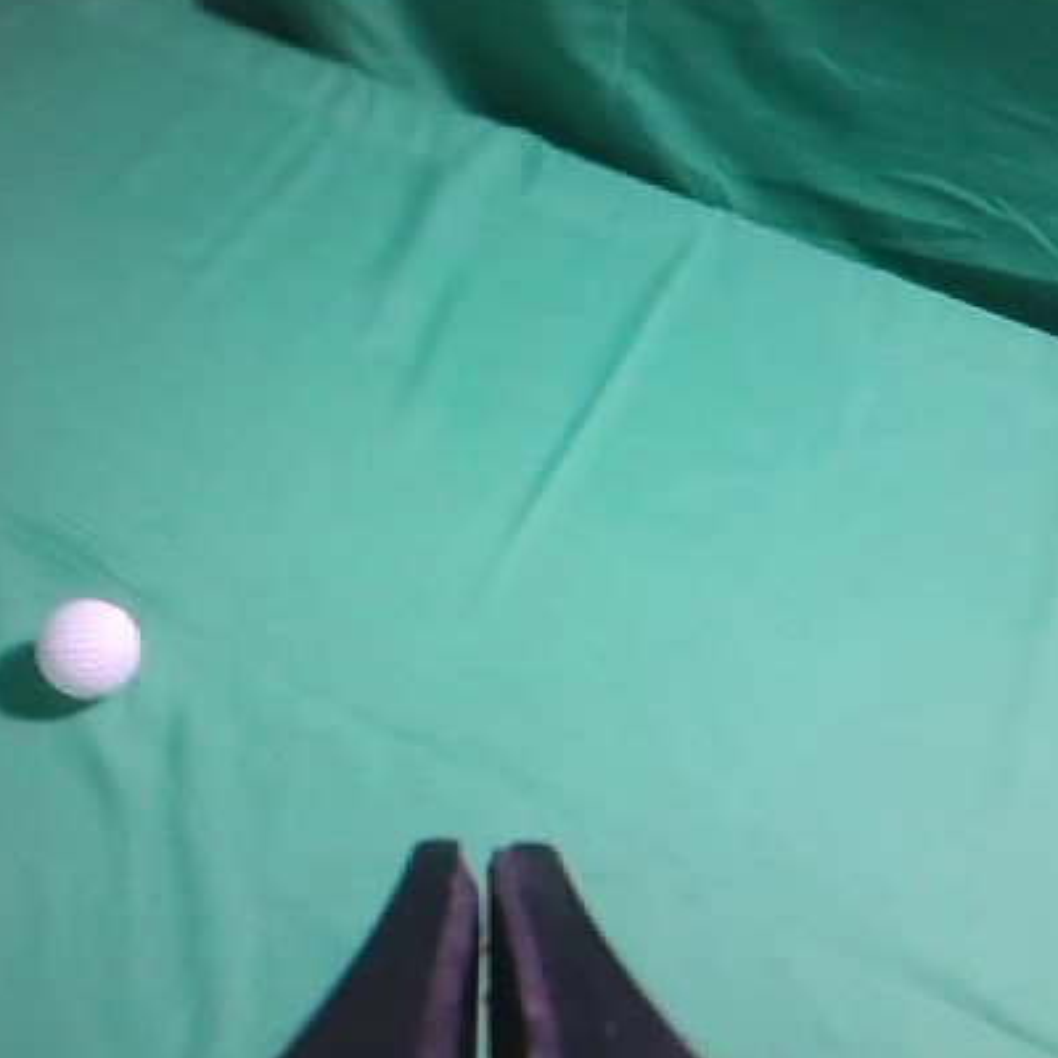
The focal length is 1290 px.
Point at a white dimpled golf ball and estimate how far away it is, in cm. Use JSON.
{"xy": [88, 649], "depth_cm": 52.8}
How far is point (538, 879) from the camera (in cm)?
10.6
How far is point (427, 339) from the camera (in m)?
0.681
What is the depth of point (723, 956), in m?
0.491
